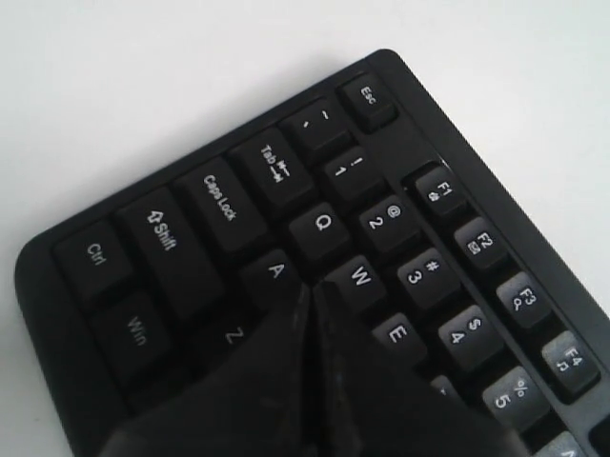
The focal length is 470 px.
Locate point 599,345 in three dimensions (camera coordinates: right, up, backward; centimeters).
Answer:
(8.2, -3.8, -13.2)

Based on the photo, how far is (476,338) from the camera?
5.10 inches

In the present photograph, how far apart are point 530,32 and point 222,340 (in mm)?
165

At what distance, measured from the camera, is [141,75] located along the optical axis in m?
0.171

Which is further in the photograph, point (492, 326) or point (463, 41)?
point (463, 41)

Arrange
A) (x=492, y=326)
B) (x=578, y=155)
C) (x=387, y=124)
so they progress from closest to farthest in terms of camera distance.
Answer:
(x=492, y=326), (x=387, y=124), (x=578, y=155)

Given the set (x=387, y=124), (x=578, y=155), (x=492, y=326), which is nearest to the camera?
(x=492, y=326)

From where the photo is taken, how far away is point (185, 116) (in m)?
0.167

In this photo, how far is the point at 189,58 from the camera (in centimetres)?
17.4

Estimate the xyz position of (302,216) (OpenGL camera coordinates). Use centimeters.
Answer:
(-0.1, -0.2, -13.9)

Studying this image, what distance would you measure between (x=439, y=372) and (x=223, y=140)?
93mm

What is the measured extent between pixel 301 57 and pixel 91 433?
13.9 centimetres

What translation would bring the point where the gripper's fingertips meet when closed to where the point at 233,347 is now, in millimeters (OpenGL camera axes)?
(-21, -4, -7)

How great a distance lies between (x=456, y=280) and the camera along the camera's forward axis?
0.134 m

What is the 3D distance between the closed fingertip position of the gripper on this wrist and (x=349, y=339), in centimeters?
3.6

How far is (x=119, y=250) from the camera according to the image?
0.441 feet

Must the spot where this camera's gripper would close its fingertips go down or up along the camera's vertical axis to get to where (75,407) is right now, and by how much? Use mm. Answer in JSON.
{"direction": "down", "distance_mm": 19}

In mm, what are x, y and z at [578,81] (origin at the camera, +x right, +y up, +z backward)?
(105, 49, -182)

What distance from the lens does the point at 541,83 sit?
7.11 inches

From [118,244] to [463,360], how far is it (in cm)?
10.1

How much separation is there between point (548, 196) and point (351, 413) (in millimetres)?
136

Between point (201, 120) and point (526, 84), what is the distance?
0.123m

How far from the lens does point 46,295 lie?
134 millimetres

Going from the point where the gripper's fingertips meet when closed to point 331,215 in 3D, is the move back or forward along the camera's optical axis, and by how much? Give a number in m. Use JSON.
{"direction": "forward", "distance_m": 0.019}

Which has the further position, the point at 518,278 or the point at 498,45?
the point at 498,45

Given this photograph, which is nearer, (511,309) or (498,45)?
(511,309)

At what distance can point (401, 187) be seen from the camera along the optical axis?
14.5cm
